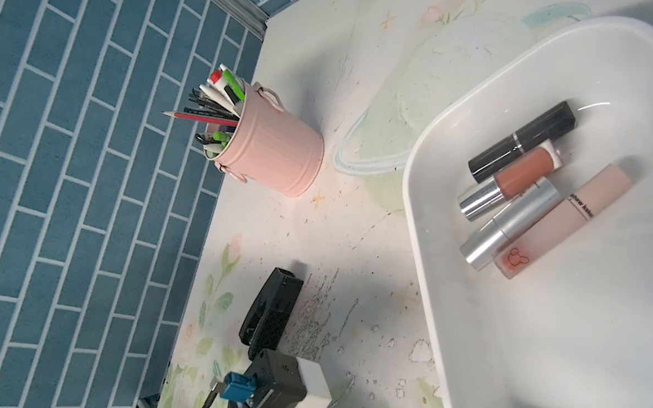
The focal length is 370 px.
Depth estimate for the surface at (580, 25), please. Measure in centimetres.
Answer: Roughly 23.1 centimetres from the viewpoint.
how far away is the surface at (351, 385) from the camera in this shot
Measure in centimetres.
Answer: Somewhere near 34.0 centimetres.
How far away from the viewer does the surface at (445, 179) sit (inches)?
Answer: 12.4 inches or so.
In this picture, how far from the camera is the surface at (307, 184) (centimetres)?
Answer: It's about 49.7 centimetres away.
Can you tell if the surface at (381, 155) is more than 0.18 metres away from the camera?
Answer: Yes
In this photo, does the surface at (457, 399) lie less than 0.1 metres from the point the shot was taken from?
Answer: No
